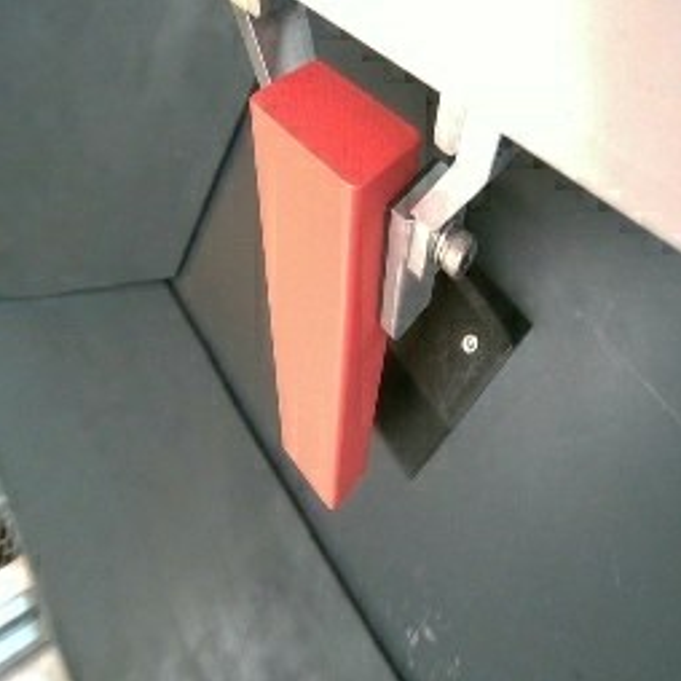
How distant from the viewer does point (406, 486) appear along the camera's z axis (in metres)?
0.33

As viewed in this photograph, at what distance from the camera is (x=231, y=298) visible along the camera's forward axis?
16.13 inches

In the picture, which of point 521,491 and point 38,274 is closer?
point 521,491

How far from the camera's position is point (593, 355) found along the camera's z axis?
25.7 cm

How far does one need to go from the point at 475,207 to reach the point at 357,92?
0.629ft

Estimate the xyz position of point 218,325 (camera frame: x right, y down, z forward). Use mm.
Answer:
(-124, -11, 423)

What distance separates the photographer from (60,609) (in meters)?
0.35

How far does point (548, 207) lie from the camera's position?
26.3 cm

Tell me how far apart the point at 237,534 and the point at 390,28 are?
35.3 cm

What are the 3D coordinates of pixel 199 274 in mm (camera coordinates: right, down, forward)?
(-146, -51, 431)

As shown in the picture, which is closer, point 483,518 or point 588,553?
point 588,553

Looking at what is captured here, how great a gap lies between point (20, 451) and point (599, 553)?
0.48 m

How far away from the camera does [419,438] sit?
29.6cm

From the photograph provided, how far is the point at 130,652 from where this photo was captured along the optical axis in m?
0.34

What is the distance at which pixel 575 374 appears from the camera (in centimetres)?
26.3

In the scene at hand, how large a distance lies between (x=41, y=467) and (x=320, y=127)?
41.0cm

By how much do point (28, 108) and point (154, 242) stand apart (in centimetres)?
13.1

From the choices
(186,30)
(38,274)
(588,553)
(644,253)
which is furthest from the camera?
(38,274)

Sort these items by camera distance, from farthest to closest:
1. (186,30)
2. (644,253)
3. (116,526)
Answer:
(116,526) > (186,30) > (644,253)

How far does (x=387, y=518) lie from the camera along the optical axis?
34.1 centimetres

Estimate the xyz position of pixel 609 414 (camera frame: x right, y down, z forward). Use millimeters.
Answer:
(164, 34, 256)

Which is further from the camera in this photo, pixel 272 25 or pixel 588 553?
pixel 588 553

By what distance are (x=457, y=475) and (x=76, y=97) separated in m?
0.40
